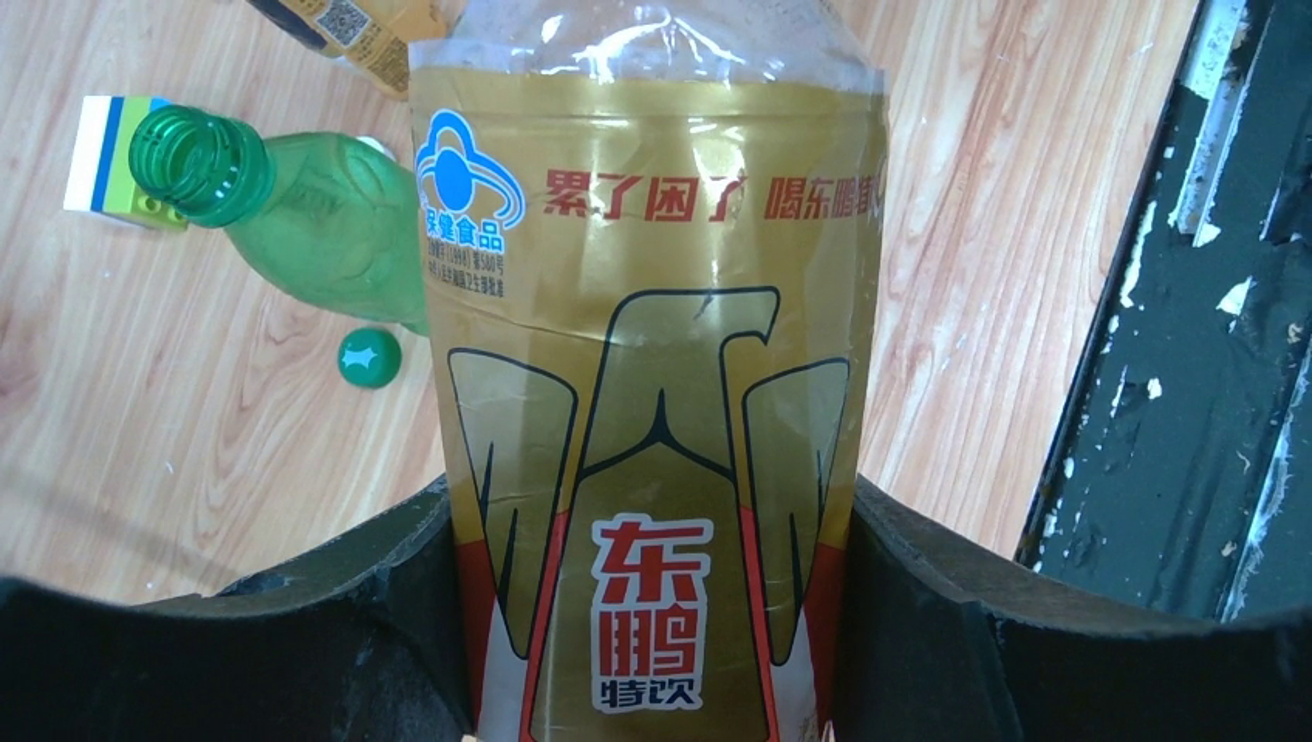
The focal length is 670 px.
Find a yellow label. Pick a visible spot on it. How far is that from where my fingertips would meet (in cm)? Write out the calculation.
Where the fingertips would meet: at (661, 455), depth ~ 14.9 cm
Yellow label: at (653, 212), depth ~ 7.7 cm
Ahead = object depth - fingertip depth = 7.7 - 14.9 = -7.2 cm
Right of the fingertips ~ 0.0 cm
Down from the fingertips ~ -3.6 cm
Total distance = sqrt(ahead**2 + right**2 + down**2) = sqrt((-7.2)**2 + 0.0**2 + (-3.6)**2) = 8.0 cm
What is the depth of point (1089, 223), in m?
0.263
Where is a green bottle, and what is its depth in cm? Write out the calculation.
Pixel: (307, 197)
Edges: (267, 279), (307, 133)
Size in the image = sqrt((307 - 267)**2 + (279 - 133)**2) = 151 px
Physical size ~ 4.8 cm
Depth = focal length * physical size / size in the image = 670 * 4.8 / 151 = 21.3 cm
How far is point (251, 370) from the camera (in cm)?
35.6
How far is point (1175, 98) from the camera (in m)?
0.260
